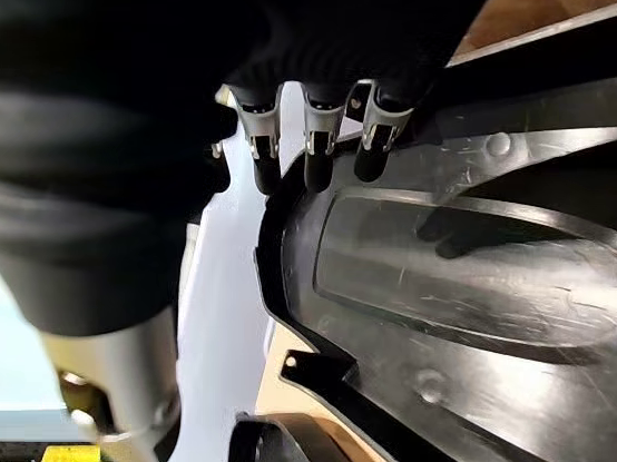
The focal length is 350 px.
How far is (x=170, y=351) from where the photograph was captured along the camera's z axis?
0.076 meters

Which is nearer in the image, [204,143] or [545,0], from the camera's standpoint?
[204,143]

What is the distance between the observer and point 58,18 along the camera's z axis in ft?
0.130

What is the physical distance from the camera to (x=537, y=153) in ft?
0.404

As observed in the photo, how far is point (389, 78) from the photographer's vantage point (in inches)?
3.47

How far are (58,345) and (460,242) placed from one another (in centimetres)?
13.5

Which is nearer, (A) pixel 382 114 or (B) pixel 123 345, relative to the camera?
(B) pixel 123 345

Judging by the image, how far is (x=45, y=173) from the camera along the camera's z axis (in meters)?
0.048

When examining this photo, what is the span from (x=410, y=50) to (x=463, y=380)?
117 mm

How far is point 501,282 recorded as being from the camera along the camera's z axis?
0.428 ft

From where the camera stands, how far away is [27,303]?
0.059m

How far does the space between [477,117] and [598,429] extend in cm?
11.0

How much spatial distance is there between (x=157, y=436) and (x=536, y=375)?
0.386 ft

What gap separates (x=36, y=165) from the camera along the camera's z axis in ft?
0.154

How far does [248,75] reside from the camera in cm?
7.6

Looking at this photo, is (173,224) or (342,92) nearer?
(173,224)

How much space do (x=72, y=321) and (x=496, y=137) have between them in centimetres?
14.2

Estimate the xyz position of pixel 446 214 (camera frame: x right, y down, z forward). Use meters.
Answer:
(0.057, -0.007, 0.150)

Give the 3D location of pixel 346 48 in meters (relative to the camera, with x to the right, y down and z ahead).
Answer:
(0.008, -0.037, 0.073)

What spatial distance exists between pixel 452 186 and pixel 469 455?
0.102 metres

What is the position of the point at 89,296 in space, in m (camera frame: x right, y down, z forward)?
(-0.038, 0.011, 0.059)
